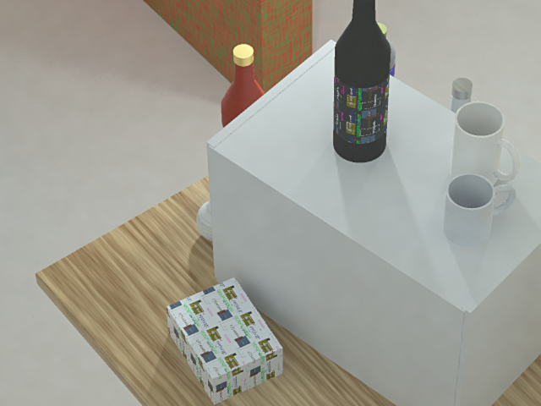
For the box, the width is 13 cm.
